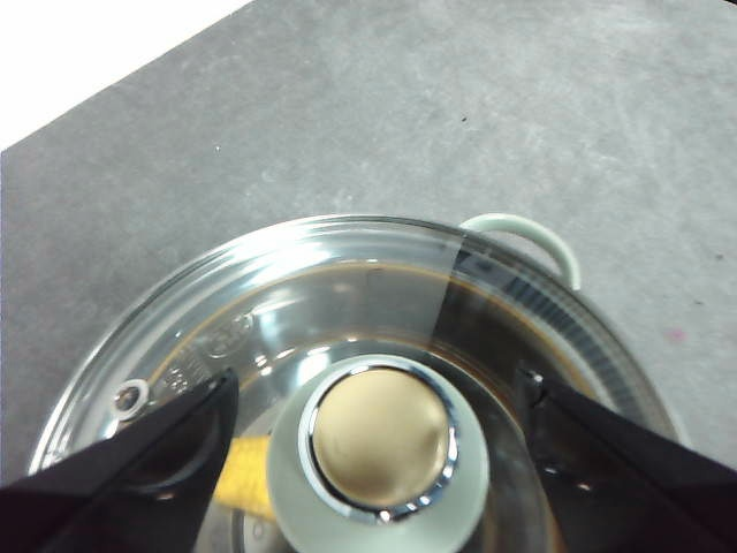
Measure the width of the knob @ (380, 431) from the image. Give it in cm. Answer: 3.9
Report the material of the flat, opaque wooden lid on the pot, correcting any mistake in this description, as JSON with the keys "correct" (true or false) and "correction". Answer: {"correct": false, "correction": "The lid is not opaque wood; it is transparent, like glass, with a metal rim."}
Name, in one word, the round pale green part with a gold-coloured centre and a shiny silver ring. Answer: Knob
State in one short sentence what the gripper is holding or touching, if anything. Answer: The gripper does not appear to be holding anything; its open fingers are on either side of the lid's knob.
